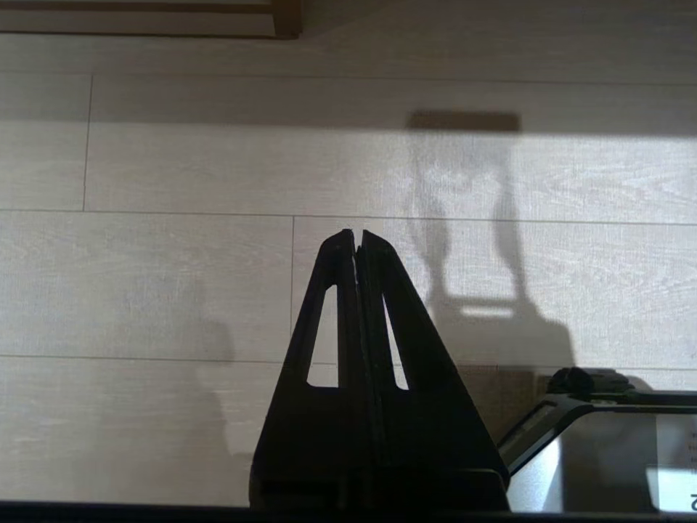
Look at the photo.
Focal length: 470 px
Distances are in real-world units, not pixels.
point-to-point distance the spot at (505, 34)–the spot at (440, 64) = 10 cm.
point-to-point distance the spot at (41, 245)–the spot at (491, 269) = 61 cm.
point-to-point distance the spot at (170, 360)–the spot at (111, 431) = 12 cm.
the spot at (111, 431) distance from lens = 59 cm.
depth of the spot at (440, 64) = 67 cm.
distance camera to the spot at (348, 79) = 66 cm.
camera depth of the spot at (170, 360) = 61 cm.
